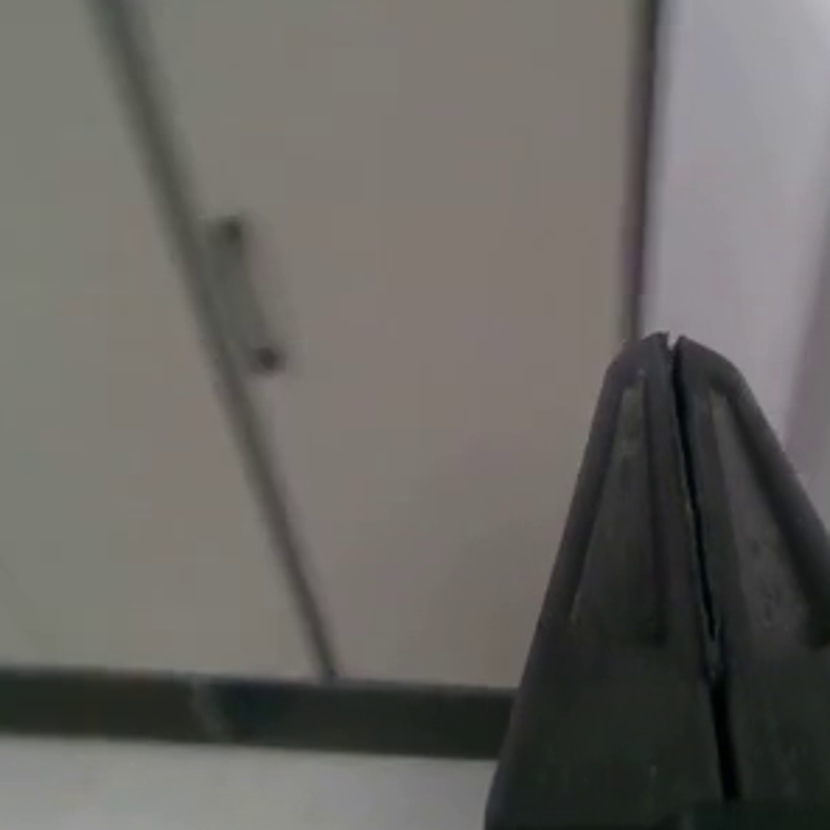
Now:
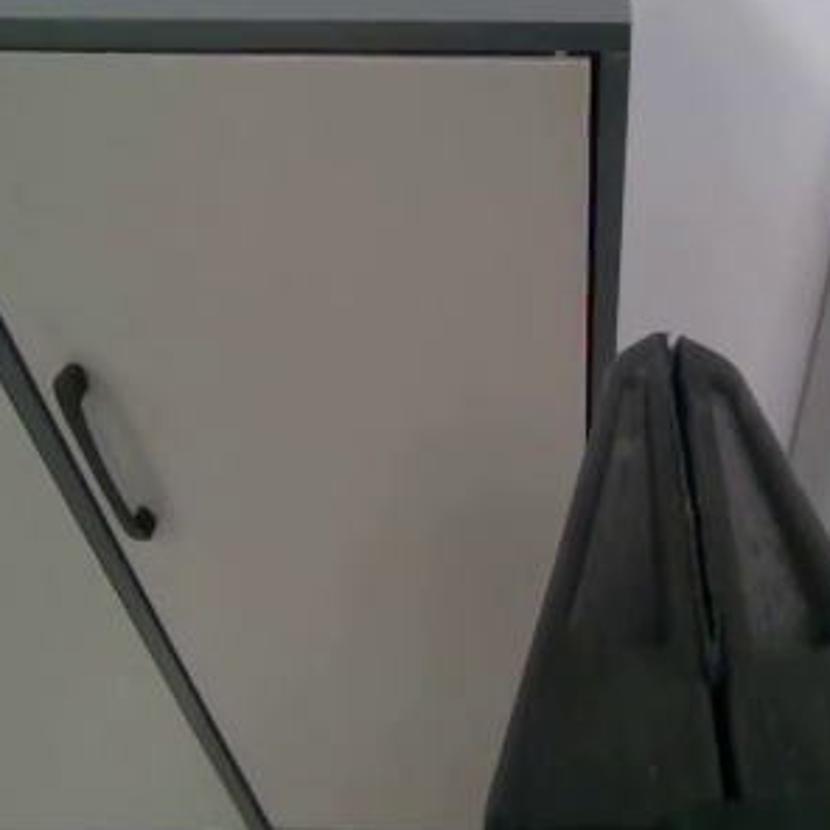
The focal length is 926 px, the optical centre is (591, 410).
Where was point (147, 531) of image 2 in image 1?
[269, 367]
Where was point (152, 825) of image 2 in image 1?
[237, 669]
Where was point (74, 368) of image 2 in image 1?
[230, 221]
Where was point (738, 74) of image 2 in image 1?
[758, 19]
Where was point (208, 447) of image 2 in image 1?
[323, 293]
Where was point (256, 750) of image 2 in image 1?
[333, 591]
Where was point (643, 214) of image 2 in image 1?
[674, 145]
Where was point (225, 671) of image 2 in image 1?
[315, 510]
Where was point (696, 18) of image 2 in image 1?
out of view
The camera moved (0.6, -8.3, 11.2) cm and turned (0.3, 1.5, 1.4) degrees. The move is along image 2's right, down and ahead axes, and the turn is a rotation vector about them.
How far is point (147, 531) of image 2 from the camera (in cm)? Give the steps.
Same point in image 1: (269, 367)
Lens distortion: small
Without the rotation = (269, 367) rotated by (-0.3, -1.5, -1.4) degrees = (241, 380)
Shift in y = 380 − 531 = -151 px
Pixels from centre = 380 − 410 = -30 px
Depth = (focal length × move down − pixels from centre × move ahead) / shift = (926 × (-8.3) − (-30) × 11.2) / (-151) = (-7685.8 − (-336)) / (-151) = -7349.8 / (-151) = 48.7 cm
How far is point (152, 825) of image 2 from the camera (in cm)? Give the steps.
Same point in image 1: (237, 669)
Lens distortion: small
Without the rotation = (237, 669) rotated by (-0.3, -1.5, -1.4) degrees = (215, 686)
Shift in y = 686 − 825 = -139 px
Pixels from centre = 686 − 410 = 276 px
Depth = (focal length × move down − pixels from centre × move ahead) / shift = (926 × (-8.3) − 276 × 11.2) / (-139) = (-7685.8 − 3091.2) / (-139) = -10777 / (-139) = 77.5 cm
